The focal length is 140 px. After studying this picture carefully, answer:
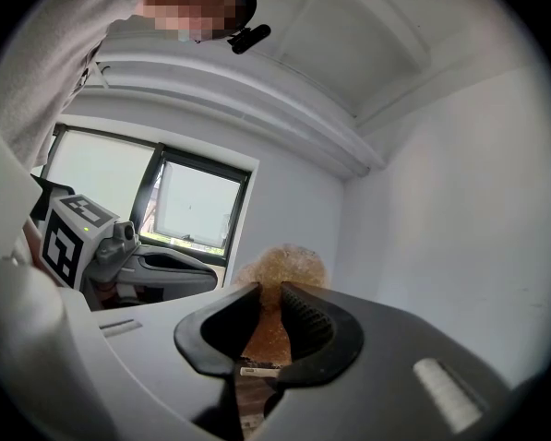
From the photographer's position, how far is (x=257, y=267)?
11.7 cm

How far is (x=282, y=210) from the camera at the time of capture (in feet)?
3.799

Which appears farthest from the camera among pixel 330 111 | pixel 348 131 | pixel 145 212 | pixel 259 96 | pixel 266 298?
pixel 330 111

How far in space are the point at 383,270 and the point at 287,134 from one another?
1321 millimetres

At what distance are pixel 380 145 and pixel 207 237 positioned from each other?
199.1cm

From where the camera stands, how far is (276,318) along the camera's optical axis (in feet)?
0.349

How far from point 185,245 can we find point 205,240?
0.682 feet

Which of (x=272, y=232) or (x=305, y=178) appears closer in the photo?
(x=272, y=232)

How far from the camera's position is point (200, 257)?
114.7cm

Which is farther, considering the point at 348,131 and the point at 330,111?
the point at 330,111

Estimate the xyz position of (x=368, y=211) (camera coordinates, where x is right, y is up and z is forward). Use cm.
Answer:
(86.4, 7.5, 117.0)

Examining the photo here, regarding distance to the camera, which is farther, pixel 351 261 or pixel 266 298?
pixel 351 261

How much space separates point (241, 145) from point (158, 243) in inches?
44.20

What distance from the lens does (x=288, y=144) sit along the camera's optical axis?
3.721 feet

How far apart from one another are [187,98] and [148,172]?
28.67 inches

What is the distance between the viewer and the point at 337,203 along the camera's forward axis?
1440 mm

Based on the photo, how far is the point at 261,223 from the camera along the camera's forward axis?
1.078 meters

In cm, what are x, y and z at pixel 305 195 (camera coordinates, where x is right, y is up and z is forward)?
(27.2, 23.2, 125.8)

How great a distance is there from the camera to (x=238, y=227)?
114.4 centimetres

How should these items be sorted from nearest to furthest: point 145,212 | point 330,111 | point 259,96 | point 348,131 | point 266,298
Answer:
1. point 266,298
2. point 259,96
3. point 348,131
4. point 145,212
5. point 330,111

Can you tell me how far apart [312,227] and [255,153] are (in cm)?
82.6

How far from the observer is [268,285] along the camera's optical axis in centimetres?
11.0

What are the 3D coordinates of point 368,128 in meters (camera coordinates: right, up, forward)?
(1.109, 1.063, 1.292)
